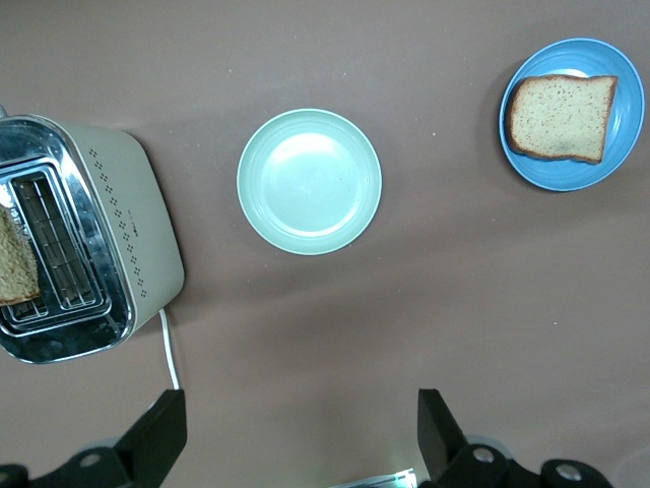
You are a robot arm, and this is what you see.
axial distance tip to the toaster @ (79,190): 0.226 metres
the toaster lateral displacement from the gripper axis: 0.233 metres left
